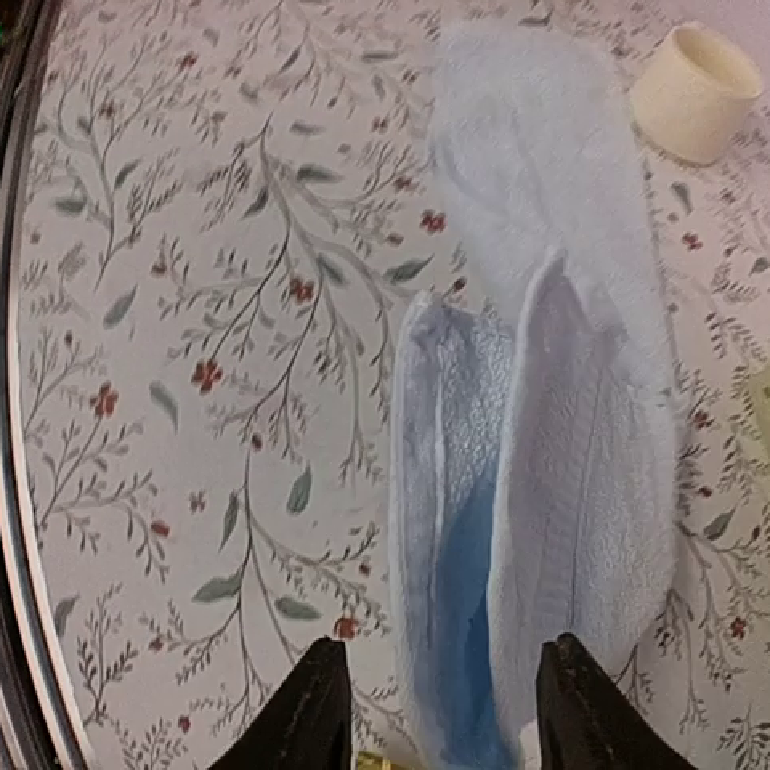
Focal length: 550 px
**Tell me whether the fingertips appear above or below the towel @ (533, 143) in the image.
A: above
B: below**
B

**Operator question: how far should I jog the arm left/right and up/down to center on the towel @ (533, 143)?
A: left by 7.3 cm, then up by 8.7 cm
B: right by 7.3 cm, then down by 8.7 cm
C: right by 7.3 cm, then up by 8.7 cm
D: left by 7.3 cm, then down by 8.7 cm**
C

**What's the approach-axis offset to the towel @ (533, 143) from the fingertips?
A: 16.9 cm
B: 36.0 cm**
B

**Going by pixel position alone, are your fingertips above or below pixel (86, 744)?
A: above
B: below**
A

